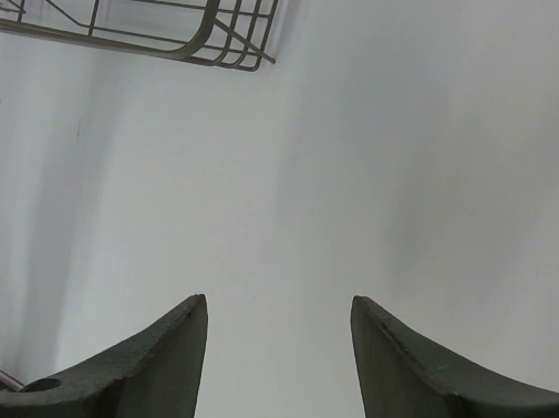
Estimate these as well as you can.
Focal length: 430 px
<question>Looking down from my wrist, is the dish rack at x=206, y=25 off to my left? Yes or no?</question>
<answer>yes</answer>
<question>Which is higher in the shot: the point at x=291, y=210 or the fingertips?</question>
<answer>The point at x=291, y=210.</answer>
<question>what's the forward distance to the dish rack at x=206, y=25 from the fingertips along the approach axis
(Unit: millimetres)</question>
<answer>About 191 millimetres.</answer>
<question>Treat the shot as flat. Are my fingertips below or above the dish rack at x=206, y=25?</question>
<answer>Below.</answer>
